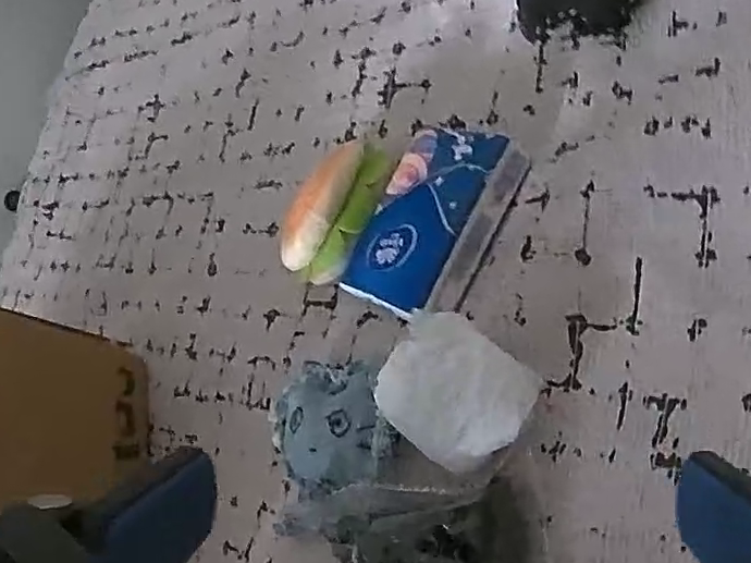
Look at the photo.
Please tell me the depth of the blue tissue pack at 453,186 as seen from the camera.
28 cm
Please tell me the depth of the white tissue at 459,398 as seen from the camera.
24 cm
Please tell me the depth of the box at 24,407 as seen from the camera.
33 cm
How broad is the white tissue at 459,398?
4 cm
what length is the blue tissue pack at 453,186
7 cm
